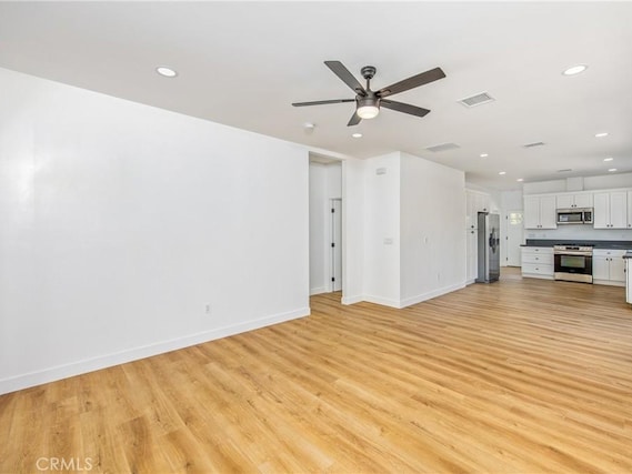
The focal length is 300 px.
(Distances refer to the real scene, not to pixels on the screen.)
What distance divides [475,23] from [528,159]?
16.5ft

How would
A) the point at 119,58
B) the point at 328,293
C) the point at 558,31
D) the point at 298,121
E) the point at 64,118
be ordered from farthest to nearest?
the point at 328,293 → the point at 298,121 → the point at 64,118 → the point at 119,58 → the point at 558,31

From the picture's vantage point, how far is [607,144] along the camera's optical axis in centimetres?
488

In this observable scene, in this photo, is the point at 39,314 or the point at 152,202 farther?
the point at 152,202

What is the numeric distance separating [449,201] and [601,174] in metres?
4.69

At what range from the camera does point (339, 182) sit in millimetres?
6919

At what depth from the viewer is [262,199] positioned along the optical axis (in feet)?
15.0

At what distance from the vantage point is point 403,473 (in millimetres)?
1780

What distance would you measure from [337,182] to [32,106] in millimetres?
5077

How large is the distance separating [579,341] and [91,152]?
6157mm

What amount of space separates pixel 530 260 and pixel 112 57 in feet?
33.1

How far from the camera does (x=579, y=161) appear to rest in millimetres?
6084

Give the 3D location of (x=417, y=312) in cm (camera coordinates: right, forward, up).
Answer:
(178, 519, -132)

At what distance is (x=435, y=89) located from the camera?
298cm

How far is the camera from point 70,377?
10.2 ft

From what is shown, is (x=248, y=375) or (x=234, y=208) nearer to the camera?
(x=248, y=375)

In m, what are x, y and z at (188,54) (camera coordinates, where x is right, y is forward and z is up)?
(-1.05, 2.54, 1.51)

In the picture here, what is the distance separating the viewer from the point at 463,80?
281 cm

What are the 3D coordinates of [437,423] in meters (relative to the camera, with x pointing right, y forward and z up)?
(0.92, 2.23, -1.40)

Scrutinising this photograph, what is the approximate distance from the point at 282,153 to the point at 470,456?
14.1 feet

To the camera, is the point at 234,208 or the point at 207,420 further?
the point at 234,208

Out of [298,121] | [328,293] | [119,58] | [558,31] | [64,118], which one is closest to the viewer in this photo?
[558,31]

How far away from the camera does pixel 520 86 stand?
290 centimetres
